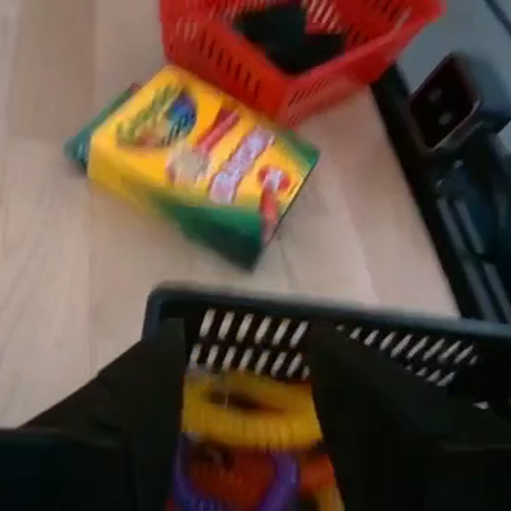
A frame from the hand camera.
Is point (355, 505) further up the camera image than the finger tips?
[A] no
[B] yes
A
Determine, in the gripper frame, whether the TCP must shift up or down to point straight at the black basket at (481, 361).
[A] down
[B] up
A
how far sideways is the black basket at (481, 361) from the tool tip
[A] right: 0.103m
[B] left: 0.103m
A
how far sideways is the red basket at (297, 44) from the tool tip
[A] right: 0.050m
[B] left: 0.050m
A
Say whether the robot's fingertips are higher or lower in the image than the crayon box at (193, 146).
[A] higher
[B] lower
B
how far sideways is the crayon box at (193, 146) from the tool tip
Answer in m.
Left: 0.014m
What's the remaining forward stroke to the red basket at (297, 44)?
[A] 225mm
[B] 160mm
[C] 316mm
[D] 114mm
A
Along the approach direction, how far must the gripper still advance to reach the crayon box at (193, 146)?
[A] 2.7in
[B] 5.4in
B
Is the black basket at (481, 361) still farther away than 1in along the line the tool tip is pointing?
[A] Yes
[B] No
A
